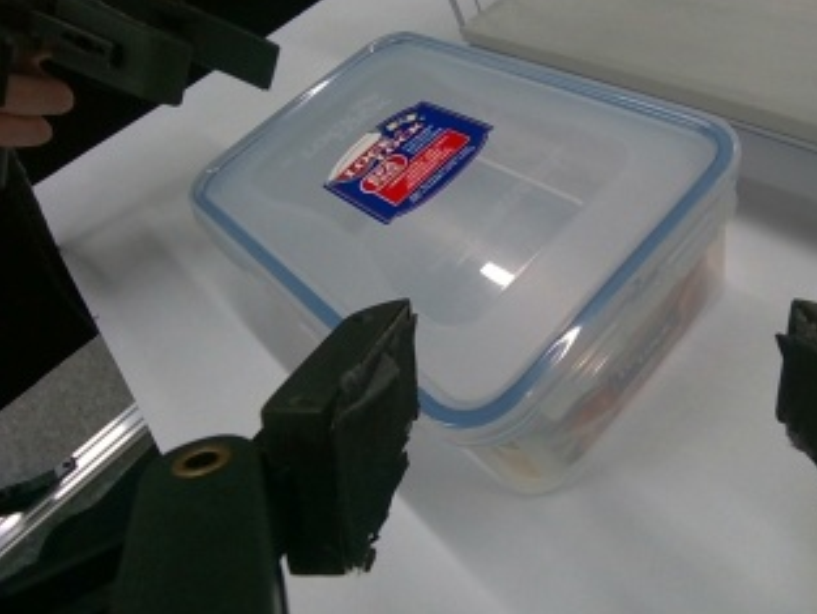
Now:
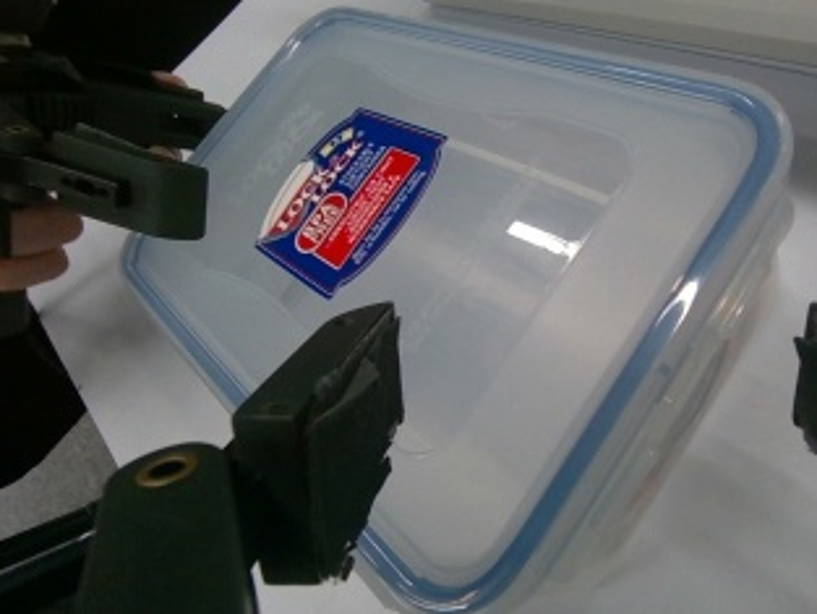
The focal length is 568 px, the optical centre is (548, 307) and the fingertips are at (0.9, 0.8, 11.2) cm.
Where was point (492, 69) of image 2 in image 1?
[530, 83]
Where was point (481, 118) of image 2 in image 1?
[519, 119]
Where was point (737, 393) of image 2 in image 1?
[685, 357]
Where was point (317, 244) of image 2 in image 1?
[379, 187]
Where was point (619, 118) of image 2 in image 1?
[621, 127]
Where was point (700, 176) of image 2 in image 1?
[674, 170]
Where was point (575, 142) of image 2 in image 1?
[587, 139]
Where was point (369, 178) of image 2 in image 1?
[427, 148]
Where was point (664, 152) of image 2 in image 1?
[649, 151]
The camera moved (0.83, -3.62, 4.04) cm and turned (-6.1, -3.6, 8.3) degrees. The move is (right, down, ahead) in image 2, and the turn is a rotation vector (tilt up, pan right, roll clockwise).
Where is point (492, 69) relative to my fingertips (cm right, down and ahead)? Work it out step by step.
Same point in image 1: (530, 83)
Lens distortion: small
With the camera's turn undone = (530, 83) rotated by (6.1, 3.6, -8.3) degrees = (527, 13)
Disparity in y = 13 − 69 = -56 px
Pixels from centre = 13 − 307 = -294 px
Depth = (focal length × move down − pixels from centre × move ahead) / disparity = (568 × (-3.62) − (-294) × 4.04) / (-56) = (-2056.16 − (-1187.76)) / (-56) = -868.4 / (-56) = 15.5 cm
Right of the camera = (x − centre x) × depth / focal length = (492 − 548) × 15.5 / 568 = -1.5 cm
Down from the camera = (y − centre y) × depth / focal length = (69 − 307) × 15.5 / 568 = -6.5 cm
Offset = (right, down, depth) − fingertips = (-1.5, -6.5, 15.5) − (0.9, 0.8, 11.2) = (-2.4, -7.3, 4.3) cm
Is that point where the fingertips would close? no
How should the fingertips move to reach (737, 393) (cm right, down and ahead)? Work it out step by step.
Same point in image 1: (685, 357)
Lens distortion: small
With the camera's turn undone = (685, 357) rotated by (6.1, 3.6, -8.3) degrees = (725, 274)
Disparity in y = 274 − 393 = -119 px
Pixels from centre = 274 − 307 = -33 px
Depth = (focal length × move down − pixels from centre × move ahead) / disparity = (568 × (-3.62) − (-33) × 4.04) / (-119) = (-2056.16 − (-133.32)) / (-119) = -1922.84 / (-119) = 16.2 cm
Right of the camera = (x − centre x) × depth / focal length = (737 − 548) × 16.2 / 568 = 5.4 cm
Down from the camera = (y − centre y) × depth / focal length = (393 − 307) × 16.2 / 568 = 2.5 cm
Offset = (right, down, depth) − fingertips = (5.4, 2.5, 16.2) − (0.9, 0.8, 11.2) = (4.5, 1.7, 5.0) cm
Is that point where the fingertips would close? no
